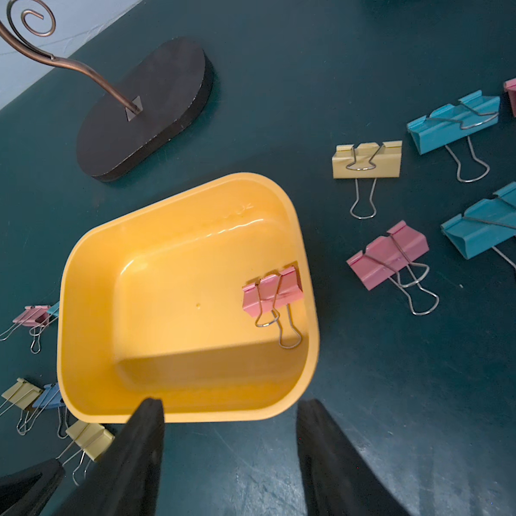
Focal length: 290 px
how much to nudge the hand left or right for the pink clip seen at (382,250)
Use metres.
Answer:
From here, 0.124 meters to the right.
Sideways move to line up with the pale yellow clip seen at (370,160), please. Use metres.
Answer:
It's 0.114 meters to the right.
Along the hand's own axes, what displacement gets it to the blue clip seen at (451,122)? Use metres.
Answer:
The move is 0.172 meters to the right, 0.072 meters up and 0.174 meters forward.
